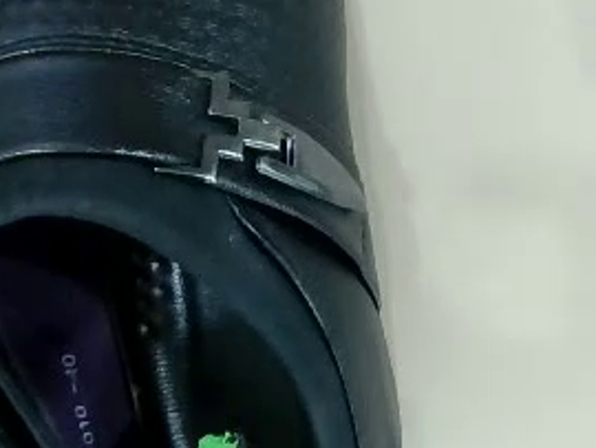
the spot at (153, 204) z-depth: 130 mm
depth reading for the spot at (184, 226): 133 mm
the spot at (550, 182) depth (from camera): 208 mm
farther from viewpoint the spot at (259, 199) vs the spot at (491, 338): the spot at (491, 338)
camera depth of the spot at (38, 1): 146 mm
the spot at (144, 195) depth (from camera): 130 mm
